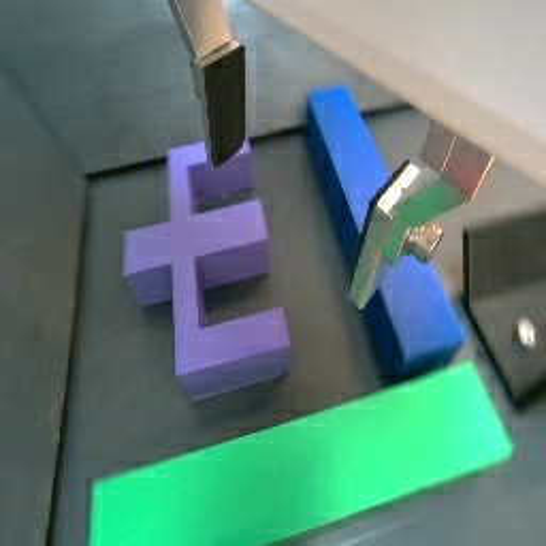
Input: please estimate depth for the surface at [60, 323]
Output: 9.0 in
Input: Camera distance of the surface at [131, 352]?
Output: 9.1 in
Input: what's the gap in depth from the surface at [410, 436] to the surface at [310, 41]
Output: 5.9 in
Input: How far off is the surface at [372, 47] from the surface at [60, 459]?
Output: 9.1 in
